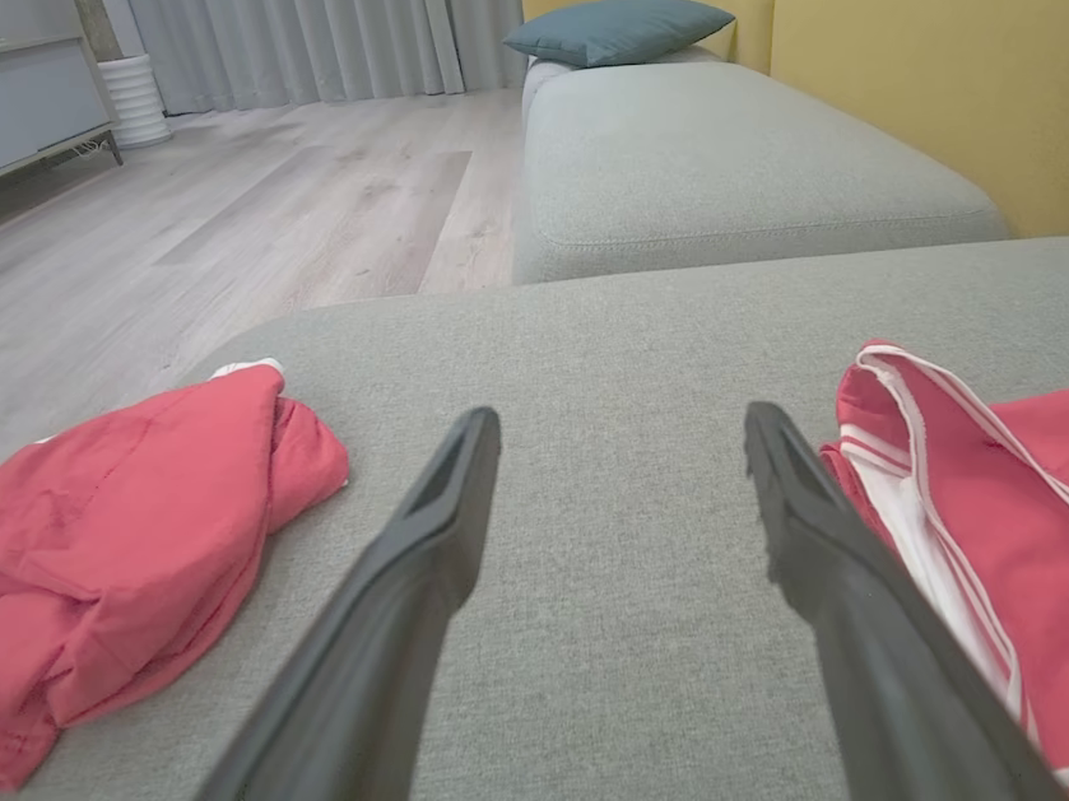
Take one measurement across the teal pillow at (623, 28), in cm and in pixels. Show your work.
Physical size ≈ 65.4 cm
Opposite edges: (505, 44), (733, 15)
Size in the image = √((733 − 505)² + (44 − 15)²) = 230 px
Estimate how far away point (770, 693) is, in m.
0.208
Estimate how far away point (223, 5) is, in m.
3.184
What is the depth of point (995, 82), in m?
0.749
